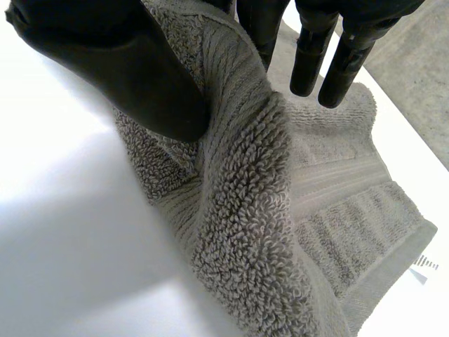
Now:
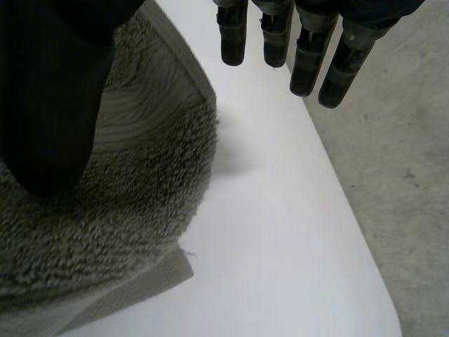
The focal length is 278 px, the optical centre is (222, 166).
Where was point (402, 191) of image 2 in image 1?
out of view
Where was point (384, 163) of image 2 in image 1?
out of view
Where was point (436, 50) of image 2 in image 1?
out of view
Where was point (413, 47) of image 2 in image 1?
out of view
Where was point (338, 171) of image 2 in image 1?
out of view
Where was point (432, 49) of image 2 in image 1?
out of view
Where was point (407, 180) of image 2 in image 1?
out of view
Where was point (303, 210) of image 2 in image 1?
out of view
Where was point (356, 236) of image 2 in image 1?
out of view
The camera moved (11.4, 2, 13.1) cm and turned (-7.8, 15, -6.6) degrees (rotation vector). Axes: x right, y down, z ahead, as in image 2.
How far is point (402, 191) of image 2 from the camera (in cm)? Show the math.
In image 1: out of view, so can't triangulate
Estimated depth ≈ 46.1 cm
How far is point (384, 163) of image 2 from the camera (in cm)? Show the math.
In image 1: out of view, so can't triangulate
Estimated depth ≈ 47.1 cm
